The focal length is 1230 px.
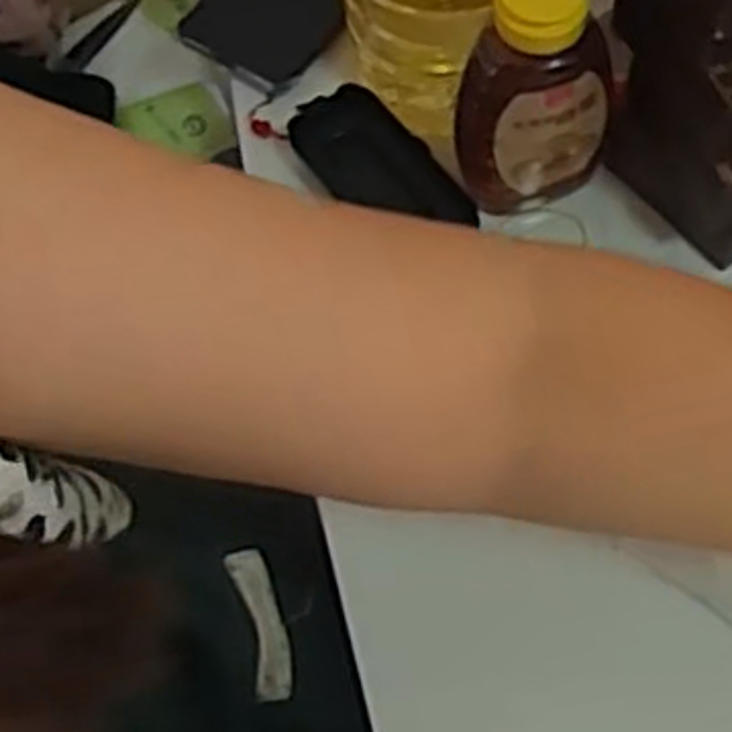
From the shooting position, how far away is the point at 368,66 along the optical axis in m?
0.66

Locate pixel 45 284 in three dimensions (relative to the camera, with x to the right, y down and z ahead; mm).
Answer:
(-71, -19, 281)

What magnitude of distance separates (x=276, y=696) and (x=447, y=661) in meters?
0.08

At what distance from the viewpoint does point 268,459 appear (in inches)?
13.67

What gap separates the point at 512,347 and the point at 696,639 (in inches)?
10.58

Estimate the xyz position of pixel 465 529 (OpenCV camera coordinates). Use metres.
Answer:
(0.047, 0.075, 0.581)

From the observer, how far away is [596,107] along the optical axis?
565 millimetres

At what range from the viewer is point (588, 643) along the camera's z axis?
1.872 feet

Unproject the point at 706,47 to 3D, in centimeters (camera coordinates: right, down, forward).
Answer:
(14.1, -13.1, 48.9)

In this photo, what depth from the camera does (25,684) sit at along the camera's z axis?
288 mm

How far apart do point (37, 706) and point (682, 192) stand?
0.40m

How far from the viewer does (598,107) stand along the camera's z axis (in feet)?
1.85

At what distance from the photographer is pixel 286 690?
0.56 metres

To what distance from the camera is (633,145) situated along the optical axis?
60.4cm

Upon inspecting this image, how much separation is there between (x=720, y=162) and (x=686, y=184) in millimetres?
38

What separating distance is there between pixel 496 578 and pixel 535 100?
221mm

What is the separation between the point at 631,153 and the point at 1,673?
0.43 meters

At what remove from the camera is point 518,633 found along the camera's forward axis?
578mm
